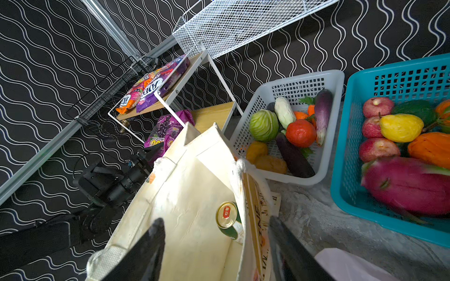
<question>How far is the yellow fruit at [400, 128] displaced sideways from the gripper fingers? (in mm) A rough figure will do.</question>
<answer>right by 349 mm</answer>
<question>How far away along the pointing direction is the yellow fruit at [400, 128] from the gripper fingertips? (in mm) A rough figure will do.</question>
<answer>204 mm</answer>
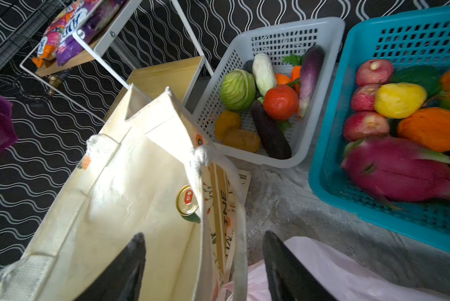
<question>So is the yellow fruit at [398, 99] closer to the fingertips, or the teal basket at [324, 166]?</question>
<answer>the teal basket</answer>
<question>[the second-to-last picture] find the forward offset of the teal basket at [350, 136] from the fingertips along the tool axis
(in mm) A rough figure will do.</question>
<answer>234 mm</answer>
